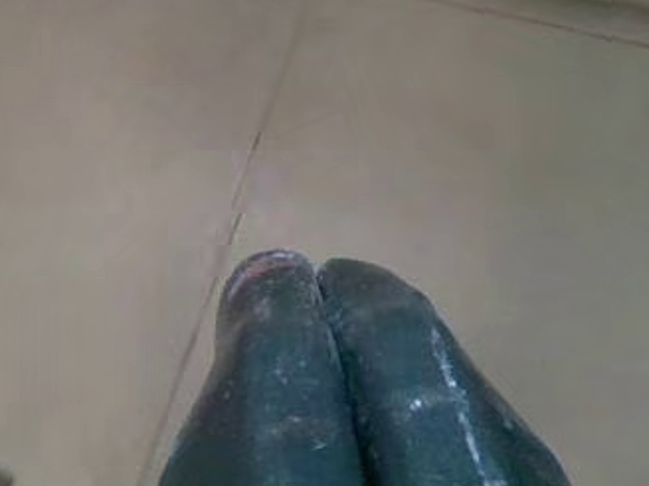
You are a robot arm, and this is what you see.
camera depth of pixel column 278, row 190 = 69 cm
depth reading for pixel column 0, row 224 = 71 cm
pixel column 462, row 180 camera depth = 69 cm
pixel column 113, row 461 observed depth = 66 cm
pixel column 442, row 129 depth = 69 cm
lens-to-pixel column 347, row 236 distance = 68 cm
